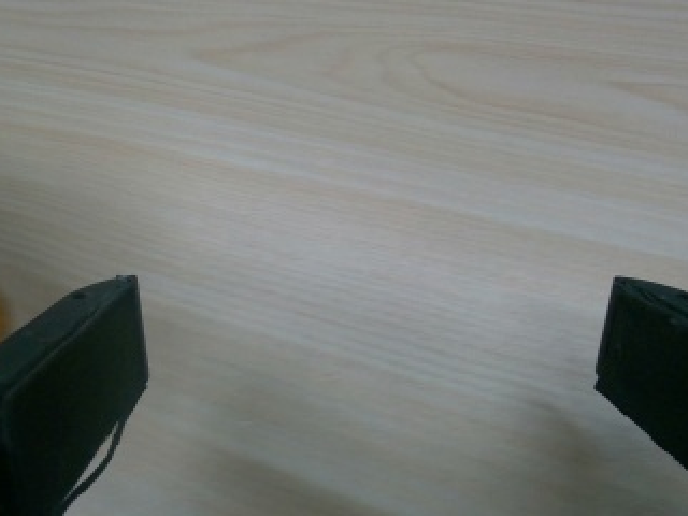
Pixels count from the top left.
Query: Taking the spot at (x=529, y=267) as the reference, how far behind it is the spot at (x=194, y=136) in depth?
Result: 3.6 cm.
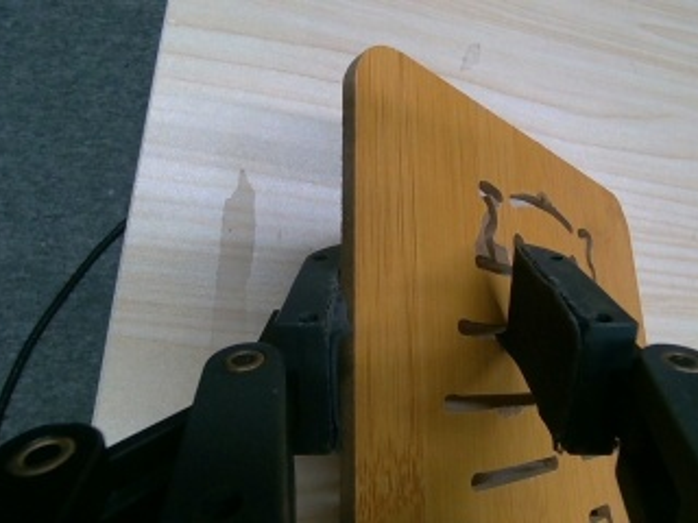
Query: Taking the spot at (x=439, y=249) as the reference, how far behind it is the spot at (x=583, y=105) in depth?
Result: 9.7 cm.
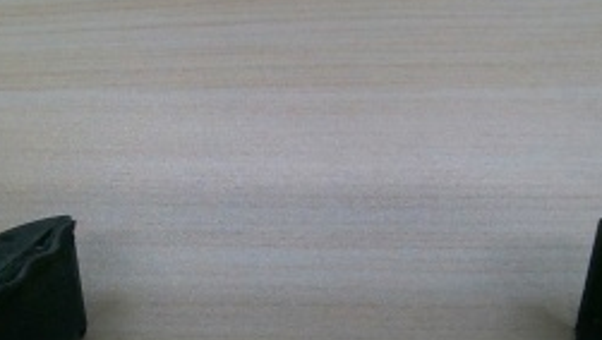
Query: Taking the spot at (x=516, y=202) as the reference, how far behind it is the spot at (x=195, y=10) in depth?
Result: 2.6 cm.
